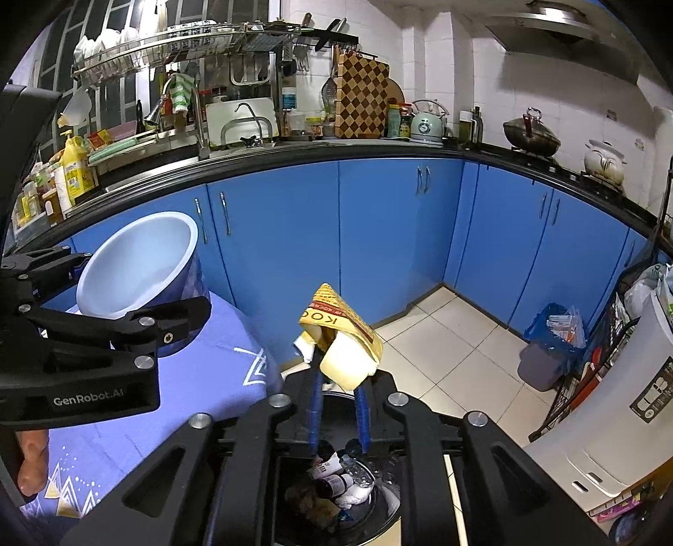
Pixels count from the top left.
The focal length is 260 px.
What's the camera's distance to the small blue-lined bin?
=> 27.4 inches
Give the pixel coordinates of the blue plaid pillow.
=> This image doesn't seem to have a blue plaid pillow in it.
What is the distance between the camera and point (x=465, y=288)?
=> 50.5 inches
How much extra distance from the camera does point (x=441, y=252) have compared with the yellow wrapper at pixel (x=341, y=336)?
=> 44.9 inches
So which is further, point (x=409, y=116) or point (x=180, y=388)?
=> Point (x=409, y=116)
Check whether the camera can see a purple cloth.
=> Yes
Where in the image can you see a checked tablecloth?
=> This photo doesn't show any checked tablecloth.
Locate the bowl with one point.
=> (x=139, y=265)
